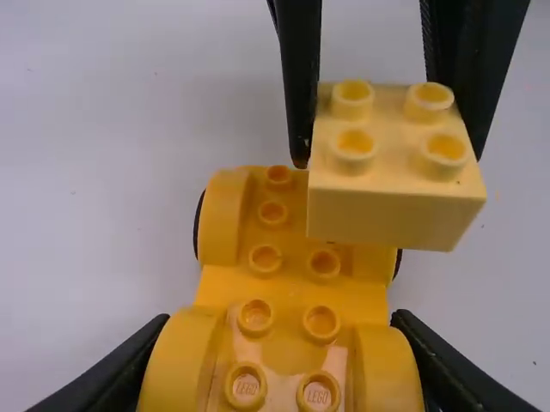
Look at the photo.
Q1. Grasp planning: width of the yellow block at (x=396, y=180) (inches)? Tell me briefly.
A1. From the image, the width of the yellow block at (x=396, y=180) is estimated at 1.3 in.

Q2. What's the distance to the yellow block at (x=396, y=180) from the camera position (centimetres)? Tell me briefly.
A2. The yellow block at (x=396, y=180) lies at roughly 6.3 cm from the camera.

